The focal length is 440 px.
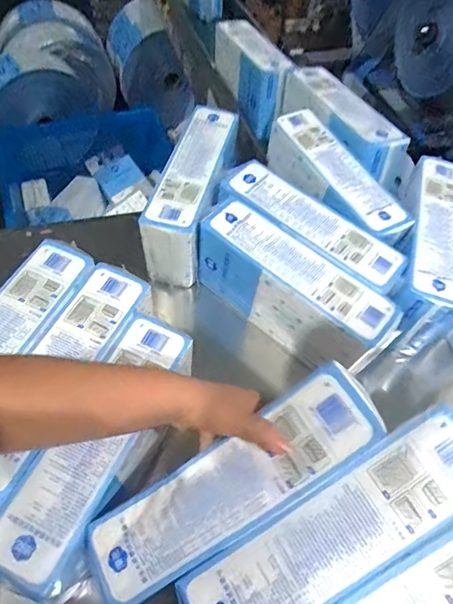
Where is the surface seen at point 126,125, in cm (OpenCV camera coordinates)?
(-36.9, -65.2, 162.7)

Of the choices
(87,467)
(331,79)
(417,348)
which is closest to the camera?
(87,467)

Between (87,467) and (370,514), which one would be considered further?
(87,467)

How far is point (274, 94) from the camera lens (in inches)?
38.06

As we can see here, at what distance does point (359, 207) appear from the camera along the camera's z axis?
2.349 feet

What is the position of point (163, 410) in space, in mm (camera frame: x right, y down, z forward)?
(-61, 105, 430)

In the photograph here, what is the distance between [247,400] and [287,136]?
52.9cm

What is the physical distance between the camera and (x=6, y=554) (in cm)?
42.9

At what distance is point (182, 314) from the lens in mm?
850

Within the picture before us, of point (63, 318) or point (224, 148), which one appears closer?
point (63, 318)

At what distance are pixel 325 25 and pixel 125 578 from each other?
2809 millimetres

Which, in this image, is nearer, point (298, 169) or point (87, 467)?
point (87, 467)

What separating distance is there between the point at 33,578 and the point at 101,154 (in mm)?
1464

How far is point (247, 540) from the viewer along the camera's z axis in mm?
416

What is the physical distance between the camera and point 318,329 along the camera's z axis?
65.1cm

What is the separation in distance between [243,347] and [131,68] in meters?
1.73

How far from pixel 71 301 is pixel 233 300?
28.4 centimetres

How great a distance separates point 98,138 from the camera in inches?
63.74

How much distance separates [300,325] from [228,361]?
0.818ft

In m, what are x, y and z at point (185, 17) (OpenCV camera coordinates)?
(-0.147, -1.012, 1.560)

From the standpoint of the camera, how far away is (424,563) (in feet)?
1.26

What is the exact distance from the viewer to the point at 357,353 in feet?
2.06

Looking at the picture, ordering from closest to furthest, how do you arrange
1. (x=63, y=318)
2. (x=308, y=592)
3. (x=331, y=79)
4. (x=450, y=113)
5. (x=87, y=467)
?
(x=308, y=592), (x=87, y=467), (x=63, y=318), (x=331, y=79), (x=450, y=113)
